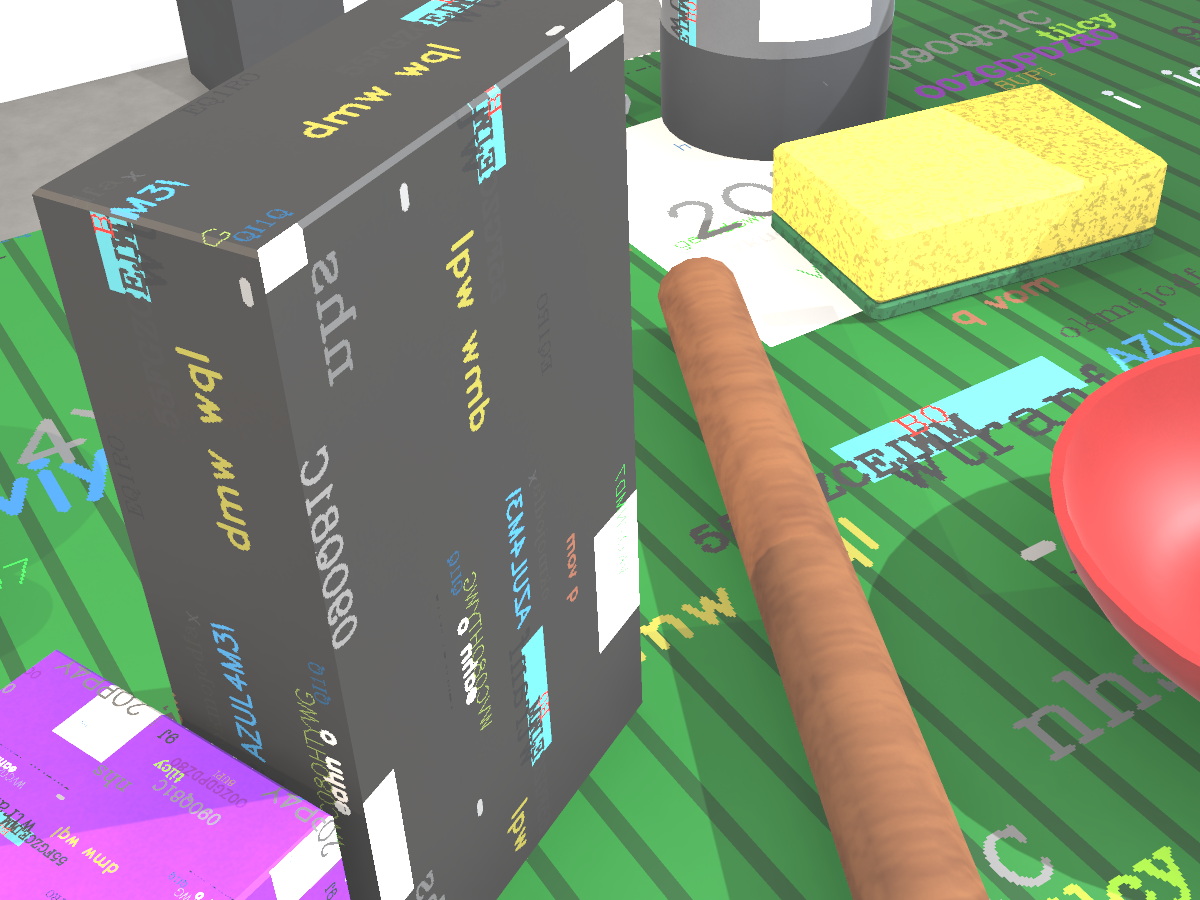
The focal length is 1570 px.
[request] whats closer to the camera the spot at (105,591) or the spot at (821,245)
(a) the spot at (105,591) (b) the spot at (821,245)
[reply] (a) the spot at (105,591)
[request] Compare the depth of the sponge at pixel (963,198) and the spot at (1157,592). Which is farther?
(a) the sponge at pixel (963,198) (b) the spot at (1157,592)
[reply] (a) the sponge at pixel (963,198)
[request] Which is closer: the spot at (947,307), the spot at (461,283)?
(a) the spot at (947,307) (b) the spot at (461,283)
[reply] (b) the spot at (461,283)
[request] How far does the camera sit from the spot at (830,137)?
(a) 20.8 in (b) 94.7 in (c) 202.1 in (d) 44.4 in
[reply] (a) 20.8 in
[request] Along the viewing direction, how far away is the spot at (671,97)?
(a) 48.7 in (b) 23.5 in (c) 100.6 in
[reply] (b) 23.5 in
